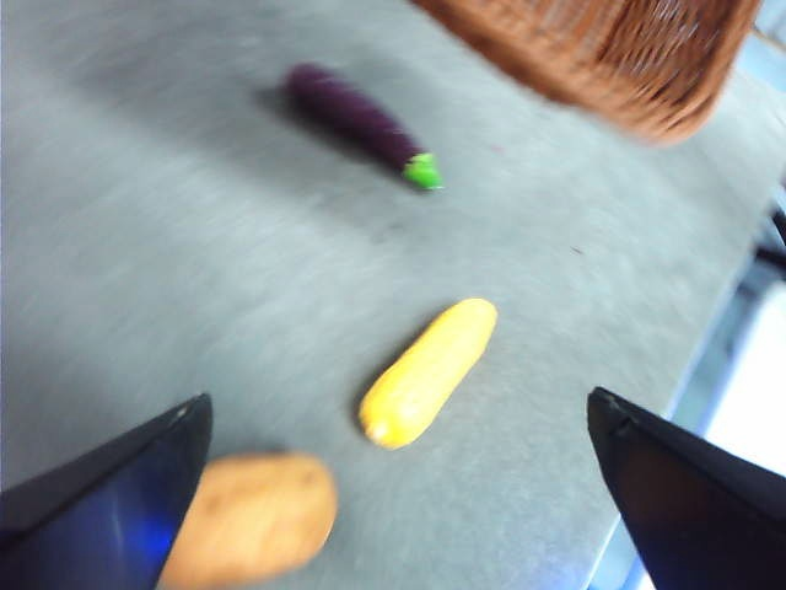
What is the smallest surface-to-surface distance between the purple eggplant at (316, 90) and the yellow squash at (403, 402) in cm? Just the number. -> 12.9
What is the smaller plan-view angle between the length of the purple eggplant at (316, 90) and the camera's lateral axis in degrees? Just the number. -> 36
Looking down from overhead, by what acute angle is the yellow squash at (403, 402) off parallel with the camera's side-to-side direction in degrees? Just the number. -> 54
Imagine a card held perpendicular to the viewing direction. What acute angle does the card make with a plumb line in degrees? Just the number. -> 53
